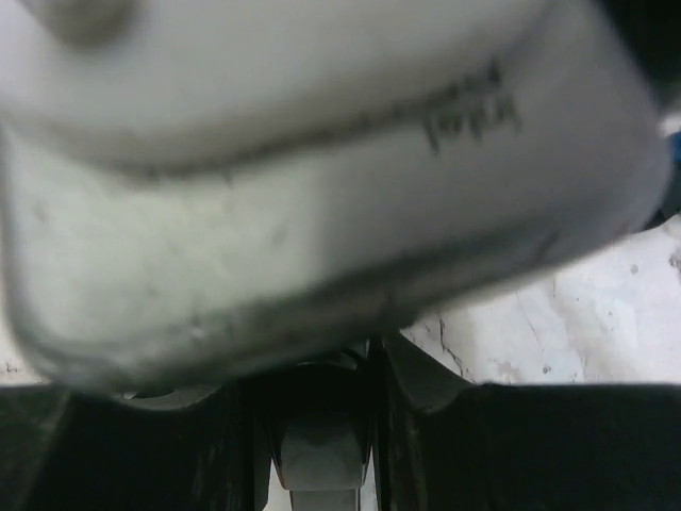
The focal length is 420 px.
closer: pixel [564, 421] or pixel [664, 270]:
pixel [564, 421]
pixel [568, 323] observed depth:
0.22 m
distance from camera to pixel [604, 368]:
0.22 m
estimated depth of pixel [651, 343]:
0.22 m
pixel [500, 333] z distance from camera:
0.22 m
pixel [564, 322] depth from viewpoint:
0.22 m
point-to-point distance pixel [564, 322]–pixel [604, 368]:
0.03 m
